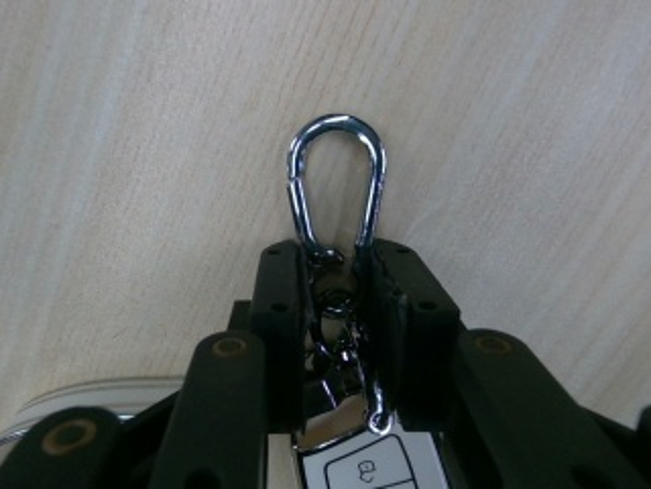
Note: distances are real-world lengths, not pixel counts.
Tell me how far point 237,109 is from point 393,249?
0.05 meters

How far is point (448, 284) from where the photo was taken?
0.370ft

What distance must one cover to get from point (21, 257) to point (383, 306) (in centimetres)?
9.0

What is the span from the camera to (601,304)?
0.382ft

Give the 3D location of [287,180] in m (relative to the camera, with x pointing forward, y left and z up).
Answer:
(0.102, 0.009, 0.015)

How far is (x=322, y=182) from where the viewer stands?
0.342ft

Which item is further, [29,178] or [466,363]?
[29,178]

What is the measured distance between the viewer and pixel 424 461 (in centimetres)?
8.9

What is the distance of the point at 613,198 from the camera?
0.358 feet

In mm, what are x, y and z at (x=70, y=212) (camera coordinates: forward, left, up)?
(103, 62, 8)

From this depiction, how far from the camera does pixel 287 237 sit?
106 mm

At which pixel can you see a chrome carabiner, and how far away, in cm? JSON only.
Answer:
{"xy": [336, 184], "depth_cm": 10.5}

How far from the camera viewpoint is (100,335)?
0.365 feet

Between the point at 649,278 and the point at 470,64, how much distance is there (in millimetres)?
71

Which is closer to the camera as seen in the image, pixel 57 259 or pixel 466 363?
pixel 466 363

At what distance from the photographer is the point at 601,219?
0.362 feet

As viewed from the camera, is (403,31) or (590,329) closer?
(403,31)
